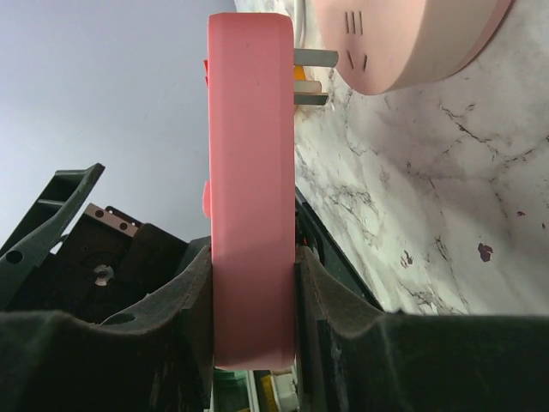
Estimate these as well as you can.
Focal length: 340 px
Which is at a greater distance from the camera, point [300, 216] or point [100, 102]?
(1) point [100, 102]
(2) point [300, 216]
(1) point [100, 102]
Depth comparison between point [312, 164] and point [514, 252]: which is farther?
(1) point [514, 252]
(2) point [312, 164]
(2) point [312, 164]
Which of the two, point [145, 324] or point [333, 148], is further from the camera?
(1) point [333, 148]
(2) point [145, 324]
(1) point [333, 148]
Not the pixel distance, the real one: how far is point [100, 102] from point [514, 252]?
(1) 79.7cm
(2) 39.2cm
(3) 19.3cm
(1) 79.7cm
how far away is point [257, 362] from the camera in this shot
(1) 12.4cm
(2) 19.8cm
(1) 12.4cm
